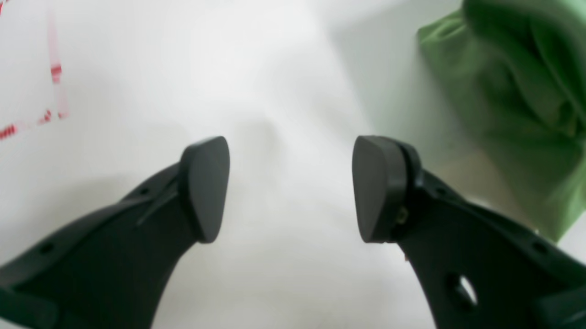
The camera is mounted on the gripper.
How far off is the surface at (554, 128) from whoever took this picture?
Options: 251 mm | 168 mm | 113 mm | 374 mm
168 mm
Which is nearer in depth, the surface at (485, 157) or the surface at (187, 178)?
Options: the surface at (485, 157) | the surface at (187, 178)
the surface at (187, 178)
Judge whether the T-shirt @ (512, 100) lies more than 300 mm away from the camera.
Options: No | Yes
No
